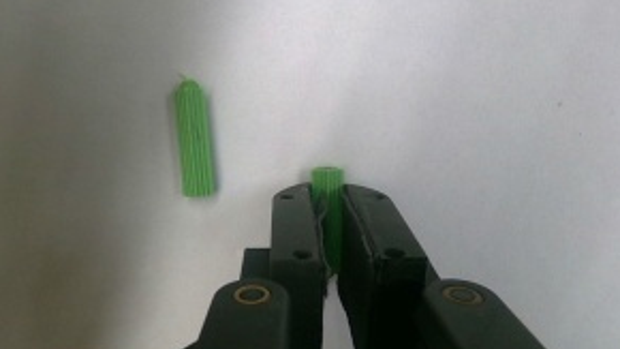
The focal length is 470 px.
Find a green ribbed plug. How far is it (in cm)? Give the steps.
Location: (195, 159)
Edges: (189, 79), (199, 195)
Size in the image = √((199 - 189)² + (195 - 79)²) = 116 px
Physical size ≈ 2.6 cm
Distance = focal length · physical size / size in the image = 470 · 2.6 / 116 = 10.5 cm
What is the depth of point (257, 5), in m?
0.10
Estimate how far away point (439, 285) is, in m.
0.07
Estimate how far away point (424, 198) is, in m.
0.11
